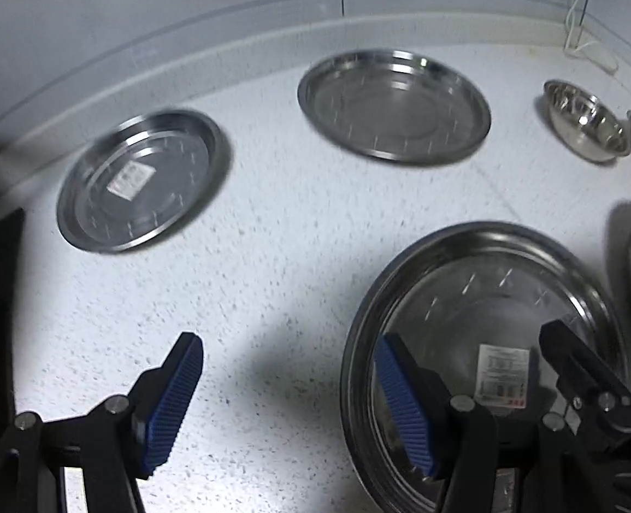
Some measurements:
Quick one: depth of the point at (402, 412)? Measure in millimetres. 89 mm.
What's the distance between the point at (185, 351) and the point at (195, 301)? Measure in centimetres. 10.1 cm.
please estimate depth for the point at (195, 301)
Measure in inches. 7.7 in.
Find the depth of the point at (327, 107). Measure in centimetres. 26.7 cm.
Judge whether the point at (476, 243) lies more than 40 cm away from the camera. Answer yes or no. No.
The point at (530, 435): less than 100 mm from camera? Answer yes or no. Yes.
